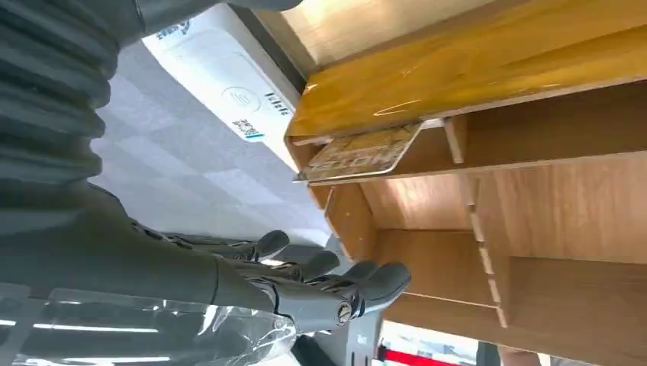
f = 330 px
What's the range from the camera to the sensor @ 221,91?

About 0.248 m

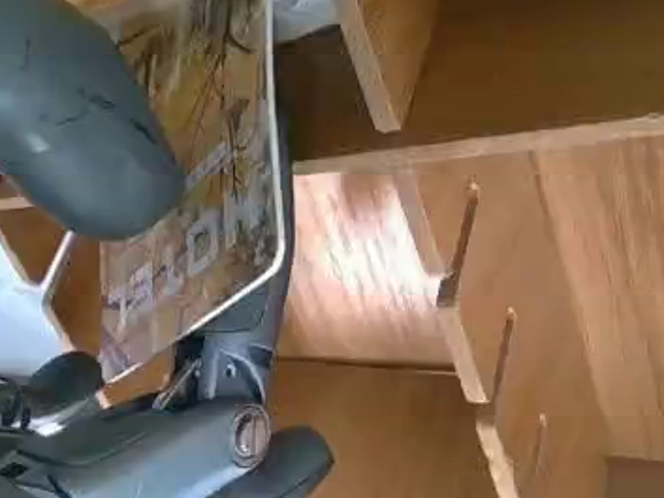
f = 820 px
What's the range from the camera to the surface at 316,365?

About 0.281 m

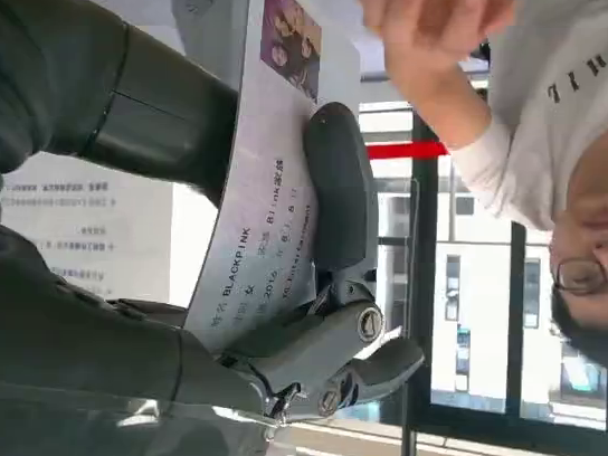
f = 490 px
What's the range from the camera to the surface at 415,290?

About 3.301 m

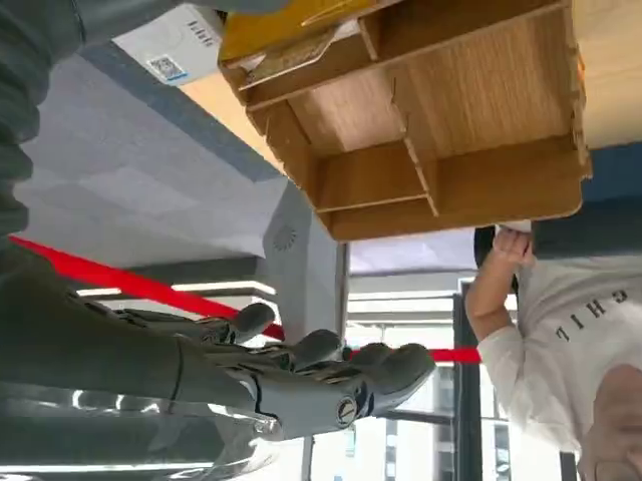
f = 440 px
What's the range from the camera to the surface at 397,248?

About 3.082 m

